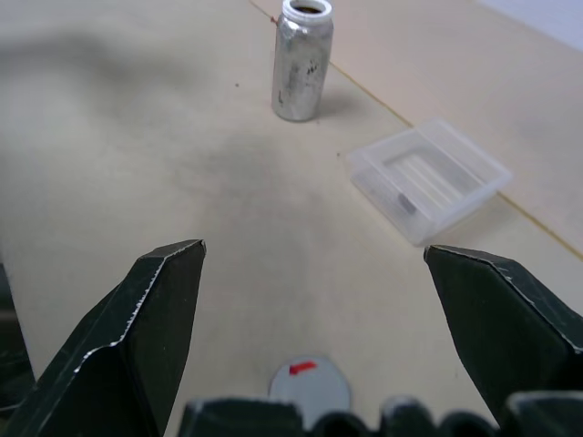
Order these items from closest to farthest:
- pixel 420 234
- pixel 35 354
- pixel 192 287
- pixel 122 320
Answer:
pixel 122 320, pixel 192 287, pixel 35 354, pixel 420 234

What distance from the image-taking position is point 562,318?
62 mm

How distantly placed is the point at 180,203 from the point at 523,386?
0.271m

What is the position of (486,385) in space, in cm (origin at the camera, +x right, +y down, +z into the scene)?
(4.3, 3.6, 7.6)

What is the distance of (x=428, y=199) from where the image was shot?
1.073 feet

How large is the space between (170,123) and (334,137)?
167mm

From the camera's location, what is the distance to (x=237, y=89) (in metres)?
0.407

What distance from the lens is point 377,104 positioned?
16.44 inches

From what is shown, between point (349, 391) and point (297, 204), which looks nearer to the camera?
point (349, 391)

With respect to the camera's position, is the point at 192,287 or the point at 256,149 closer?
the point at 192,287

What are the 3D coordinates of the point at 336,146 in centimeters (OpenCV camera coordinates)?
(5.0, -7.5, 36.6)

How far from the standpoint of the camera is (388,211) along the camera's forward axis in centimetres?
31.5

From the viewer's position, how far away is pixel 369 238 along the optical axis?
296 mm

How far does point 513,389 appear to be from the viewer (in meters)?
0.069

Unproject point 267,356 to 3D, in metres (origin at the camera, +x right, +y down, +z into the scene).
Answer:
(-0.013, 0.088, 0.232)

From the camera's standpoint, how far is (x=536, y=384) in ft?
0.207

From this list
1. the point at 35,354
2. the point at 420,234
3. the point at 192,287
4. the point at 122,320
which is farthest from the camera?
the point at 420,234

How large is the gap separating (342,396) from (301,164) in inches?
8.08

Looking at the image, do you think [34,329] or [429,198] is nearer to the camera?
[34,329]

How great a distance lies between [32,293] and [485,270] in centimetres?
27.5

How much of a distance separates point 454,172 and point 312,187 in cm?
14.4

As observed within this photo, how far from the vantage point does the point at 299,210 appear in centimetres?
30.8

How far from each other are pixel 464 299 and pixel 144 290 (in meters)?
0.070
